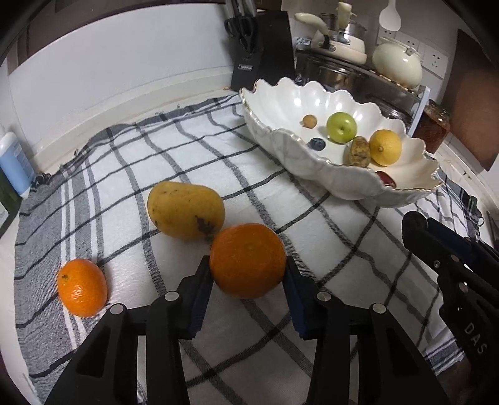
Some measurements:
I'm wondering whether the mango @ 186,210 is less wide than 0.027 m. Nope
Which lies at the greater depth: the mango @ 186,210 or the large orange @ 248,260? The mango
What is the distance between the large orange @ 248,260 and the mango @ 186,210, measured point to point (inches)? Roughly 2.5 in
